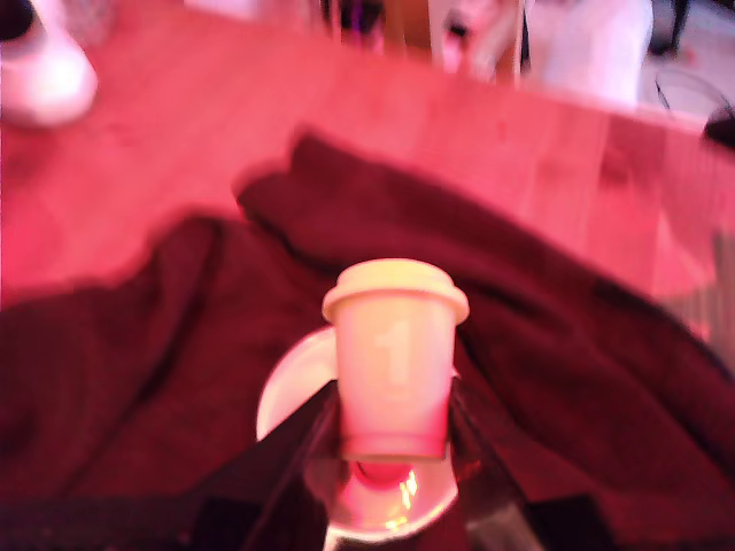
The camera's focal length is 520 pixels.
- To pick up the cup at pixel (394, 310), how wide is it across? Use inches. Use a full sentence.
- A gripper closing on the cup at pixel (394, 310) needs an opening of about 1.1 inches.
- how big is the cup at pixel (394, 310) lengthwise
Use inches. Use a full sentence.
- At its longest, the cup at pixel (394, 310) measures roughly 1.8 inches.
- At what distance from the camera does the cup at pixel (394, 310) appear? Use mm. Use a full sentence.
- The cup at pixel (394, 310) lies at roughly 120 millimetres from the camera.
